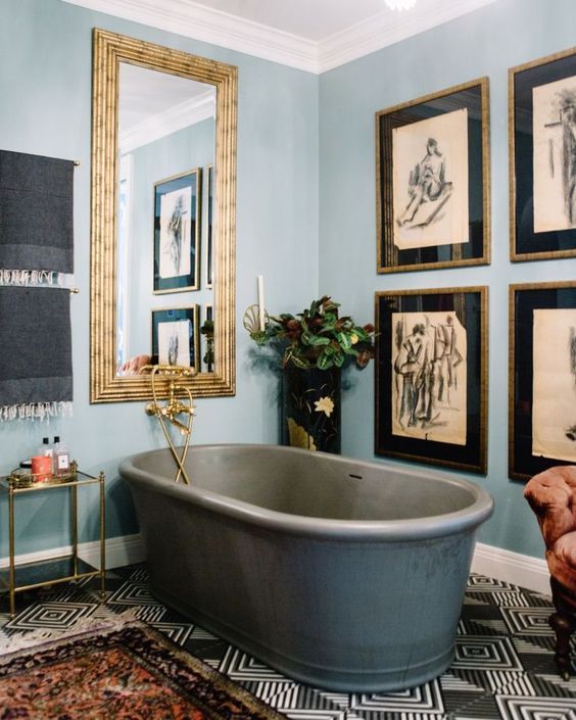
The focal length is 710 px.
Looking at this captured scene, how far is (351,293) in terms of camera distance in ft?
12.9

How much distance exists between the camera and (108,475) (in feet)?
11.1

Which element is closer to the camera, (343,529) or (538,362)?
(343,529)

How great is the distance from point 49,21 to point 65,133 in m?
0.48

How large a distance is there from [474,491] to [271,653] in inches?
34.8

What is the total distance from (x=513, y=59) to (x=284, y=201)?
4.67 feet

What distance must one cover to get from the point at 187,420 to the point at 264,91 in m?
1.86

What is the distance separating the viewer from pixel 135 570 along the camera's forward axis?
3367mm

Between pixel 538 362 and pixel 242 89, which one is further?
pixel 242 89

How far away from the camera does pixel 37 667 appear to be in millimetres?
2375

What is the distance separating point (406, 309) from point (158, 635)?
6.38ft

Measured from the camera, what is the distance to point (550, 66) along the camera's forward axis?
9.70ft

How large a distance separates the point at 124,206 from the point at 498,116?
1780 millimetres

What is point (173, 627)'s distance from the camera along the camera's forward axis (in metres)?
2.69

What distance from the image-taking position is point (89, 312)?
3.31 m

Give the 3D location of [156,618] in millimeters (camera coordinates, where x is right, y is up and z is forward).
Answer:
(-515, -1013, 2777)

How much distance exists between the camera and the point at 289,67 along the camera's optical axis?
4012mm

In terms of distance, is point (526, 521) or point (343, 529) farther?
point (526, 521)

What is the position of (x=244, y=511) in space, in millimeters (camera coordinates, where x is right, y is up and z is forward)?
(-138, -482, 2258)

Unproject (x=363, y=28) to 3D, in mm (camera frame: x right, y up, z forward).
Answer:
(398, 1758, 3752)

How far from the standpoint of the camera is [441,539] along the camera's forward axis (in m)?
2.11

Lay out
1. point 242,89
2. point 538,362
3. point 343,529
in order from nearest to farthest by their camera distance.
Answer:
point 343,529 → point 538,362 → point 242,89

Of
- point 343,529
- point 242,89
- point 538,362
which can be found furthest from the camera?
point 242,89
